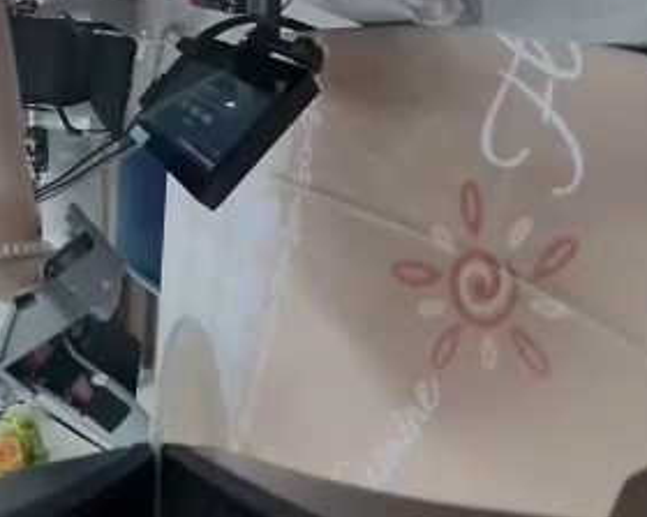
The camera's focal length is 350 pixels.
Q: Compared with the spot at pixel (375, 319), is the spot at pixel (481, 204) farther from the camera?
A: no
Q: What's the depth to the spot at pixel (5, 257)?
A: 0.144 m
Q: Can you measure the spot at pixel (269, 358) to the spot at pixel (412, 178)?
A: 0.218 m
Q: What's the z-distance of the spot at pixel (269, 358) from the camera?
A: 0.351 m
